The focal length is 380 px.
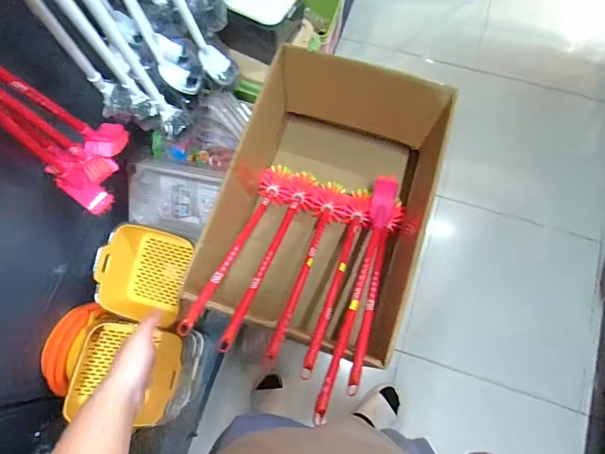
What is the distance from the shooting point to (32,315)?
98.0 cm

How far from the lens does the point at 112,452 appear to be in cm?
38.7

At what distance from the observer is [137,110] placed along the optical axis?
84.3cm

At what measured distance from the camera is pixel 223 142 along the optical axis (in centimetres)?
122.0

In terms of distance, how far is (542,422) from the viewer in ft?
4.402

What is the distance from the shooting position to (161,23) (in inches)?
34.53

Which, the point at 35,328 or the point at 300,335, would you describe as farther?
the point at 35,328

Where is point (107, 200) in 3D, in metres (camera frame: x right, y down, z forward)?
(-0.438, -0.059, 0.853)

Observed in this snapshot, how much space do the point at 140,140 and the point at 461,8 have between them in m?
1.693

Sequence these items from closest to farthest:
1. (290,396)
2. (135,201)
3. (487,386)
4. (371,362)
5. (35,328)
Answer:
(371,362) < (35,328) < (135,201) < (290,396) < (487,386)

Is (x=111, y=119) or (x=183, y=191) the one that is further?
(x=183, y=191)

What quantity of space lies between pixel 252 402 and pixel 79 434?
3.495 feet

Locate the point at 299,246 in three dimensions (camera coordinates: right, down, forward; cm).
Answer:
(-0.8, 5.4, 103.9)

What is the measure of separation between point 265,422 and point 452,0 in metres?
2.095

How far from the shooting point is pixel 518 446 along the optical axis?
1.366 meters

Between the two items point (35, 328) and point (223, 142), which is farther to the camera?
point (223, 142)

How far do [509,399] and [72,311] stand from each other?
1483mm

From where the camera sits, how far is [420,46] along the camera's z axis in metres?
2.106

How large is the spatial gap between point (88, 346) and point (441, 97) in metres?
0.997

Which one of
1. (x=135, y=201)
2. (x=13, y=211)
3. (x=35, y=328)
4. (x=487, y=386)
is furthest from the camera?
(x=487, y=386)

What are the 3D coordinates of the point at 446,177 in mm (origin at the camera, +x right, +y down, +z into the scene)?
(1049, -360, 2777)

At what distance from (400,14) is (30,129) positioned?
2.019m

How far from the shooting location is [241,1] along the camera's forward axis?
942mm
